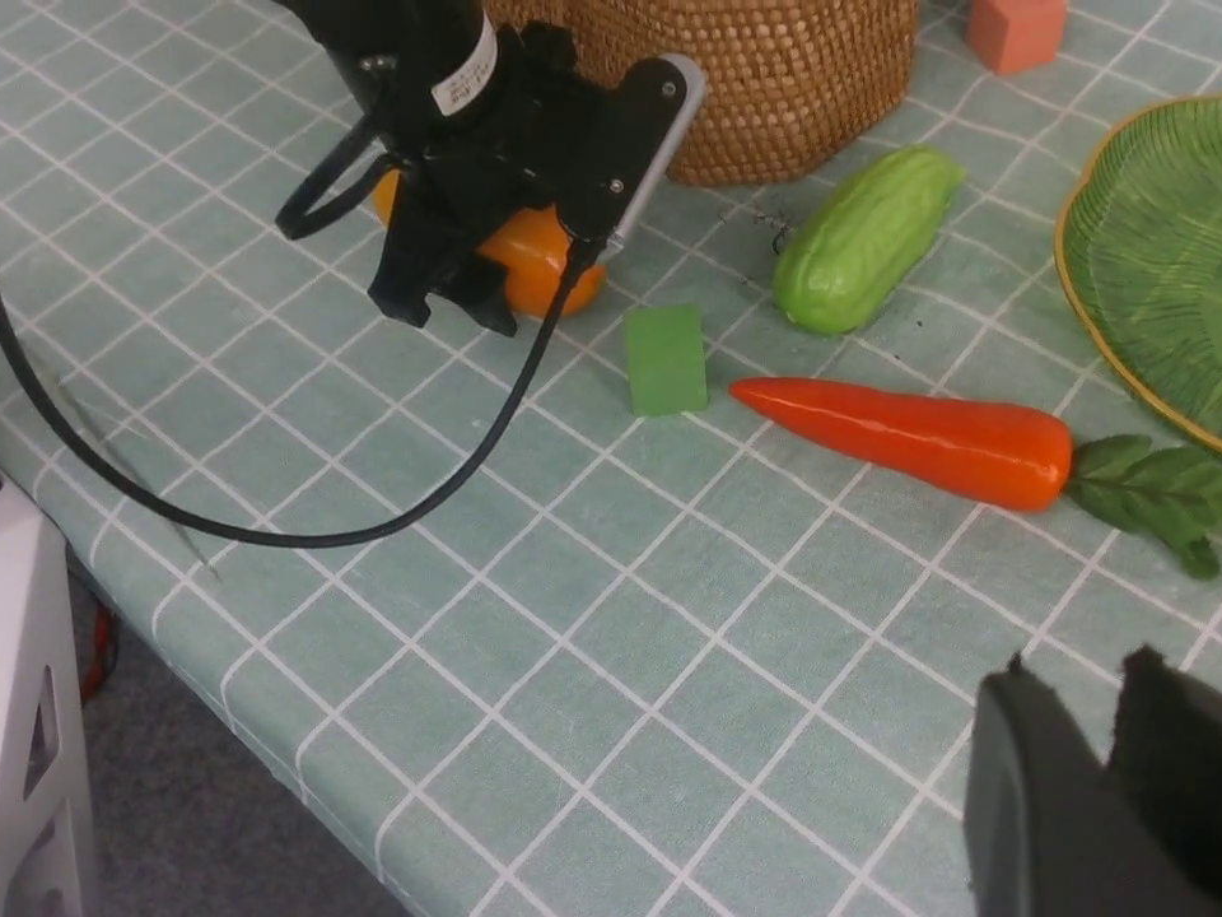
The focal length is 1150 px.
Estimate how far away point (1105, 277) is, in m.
0.541
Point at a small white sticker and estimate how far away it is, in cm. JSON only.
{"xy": [460, 87], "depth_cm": 40.9}
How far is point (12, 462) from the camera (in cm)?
54.3
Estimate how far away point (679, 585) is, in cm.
47.5
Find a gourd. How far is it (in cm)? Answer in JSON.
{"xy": [867, 233], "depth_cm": 52.5}
